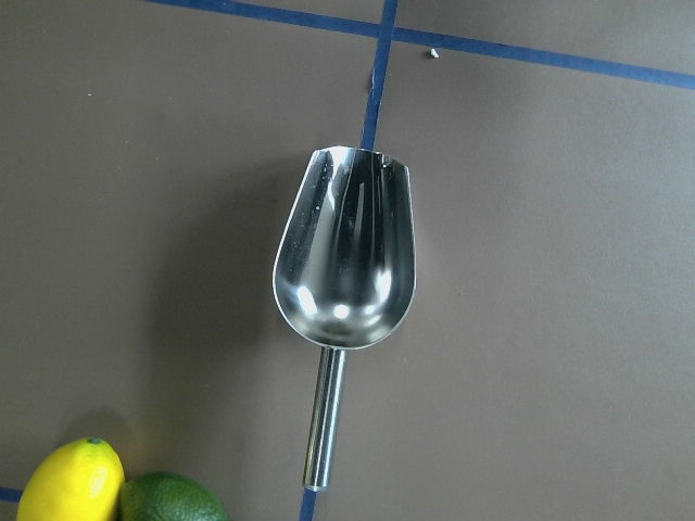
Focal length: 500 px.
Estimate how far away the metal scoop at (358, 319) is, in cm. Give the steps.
True span ≈ 8.0 cm
Edges: (286, 319), (402, 319)
Span in the image = 402 - 286 = 116 px
Depth = focal length · true span / span in the image = 500 · 8.0 / 116 = 34.5 cm
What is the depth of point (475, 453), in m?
0.391
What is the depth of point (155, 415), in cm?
39.0
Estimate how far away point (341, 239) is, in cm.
35.8
